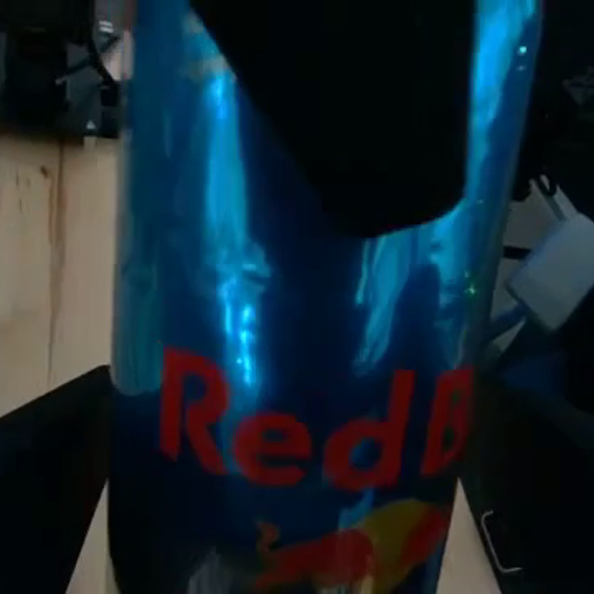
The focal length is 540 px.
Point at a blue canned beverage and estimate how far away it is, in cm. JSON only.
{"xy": [299, 330], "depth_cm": 5.7}
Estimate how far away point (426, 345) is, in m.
0.060
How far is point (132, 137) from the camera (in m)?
0.063
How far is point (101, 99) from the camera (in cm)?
54.9
